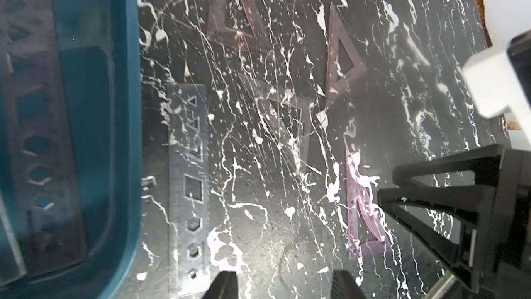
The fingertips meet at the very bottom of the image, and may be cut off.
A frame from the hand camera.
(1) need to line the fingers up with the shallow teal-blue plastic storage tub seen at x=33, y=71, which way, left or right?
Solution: left
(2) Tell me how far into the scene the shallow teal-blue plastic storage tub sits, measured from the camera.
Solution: ~7 in
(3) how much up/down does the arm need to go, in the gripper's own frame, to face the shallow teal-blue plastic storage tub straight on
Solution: up: 2 in
